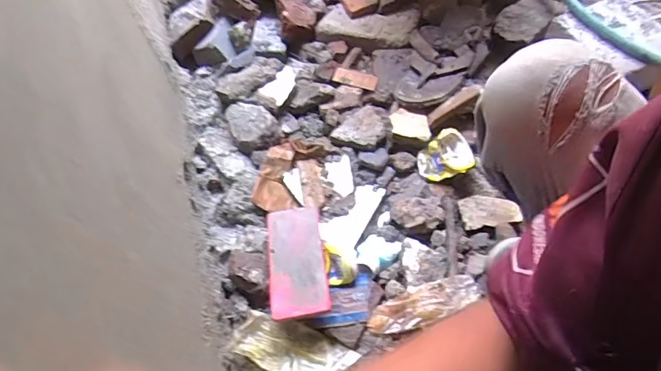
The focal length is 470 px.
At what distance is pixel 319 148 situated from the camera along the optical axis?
0.86m

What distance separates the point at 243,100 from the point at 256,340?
0.47m

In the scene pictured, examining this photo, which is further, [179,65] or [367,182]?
[179,65]

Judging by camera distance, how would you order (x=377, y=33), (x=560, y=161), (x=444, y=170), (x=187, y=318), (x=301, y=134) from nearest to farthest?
(x=560, y=161), (x=187, y=318), (x=444, y=170), (x=301, y=134), (x=377, y=33)

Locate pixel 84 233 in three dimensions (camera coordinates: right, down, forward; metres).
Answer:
(-0.189, 0.037, 0.361)

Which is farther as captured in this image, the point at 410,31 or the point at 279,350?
the point at 410,31

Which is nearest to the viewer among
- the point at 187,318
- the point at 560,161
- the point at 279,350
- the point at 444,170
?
the point at 560,161

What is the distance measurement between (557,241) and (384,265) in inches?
18.94

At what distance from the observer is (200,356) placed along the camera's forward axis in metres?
0.53

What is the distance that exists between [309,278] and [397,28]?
601 millimetres

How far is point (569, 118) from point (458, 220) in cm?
44.2

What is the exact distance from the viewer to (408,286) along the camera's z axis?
0.74m

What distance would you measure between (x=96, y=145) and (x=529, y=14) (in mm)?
926

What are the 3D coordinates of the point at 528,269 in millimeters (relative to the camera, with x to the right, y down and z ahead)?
(139, 59, 329)

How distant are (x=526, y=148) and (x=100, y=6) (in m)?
0.54

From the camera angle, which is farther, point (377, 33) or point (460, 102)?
point (377, 33)

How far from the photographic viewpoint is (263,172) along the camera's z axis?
860 millimetres

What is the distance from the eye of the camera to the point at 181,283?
0.54m

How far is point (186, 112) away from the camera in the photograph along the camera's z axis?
0.98 meters

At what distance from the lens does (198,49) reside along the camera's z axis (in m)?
1.05

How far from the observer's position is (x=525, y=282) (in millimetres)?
326

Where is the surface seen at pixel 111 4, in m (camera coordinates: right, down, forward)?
(-0.304, -0.251, 0.652)

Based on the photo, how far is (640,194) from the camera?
0.25 m
